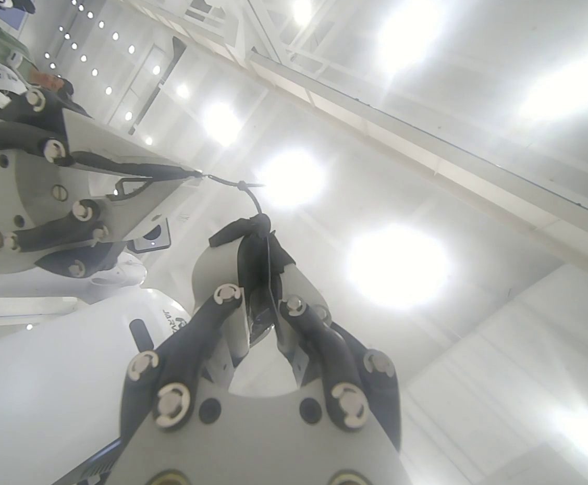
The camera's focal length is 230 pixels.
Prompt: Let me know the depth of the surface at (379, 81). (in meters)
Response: 2.90

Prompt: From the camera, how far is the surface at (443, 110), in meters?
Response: 2.72

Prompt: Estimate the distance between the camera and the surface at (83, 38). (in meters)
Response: 4.97

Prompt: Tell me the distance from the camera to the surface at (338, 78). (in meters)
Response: 3.09

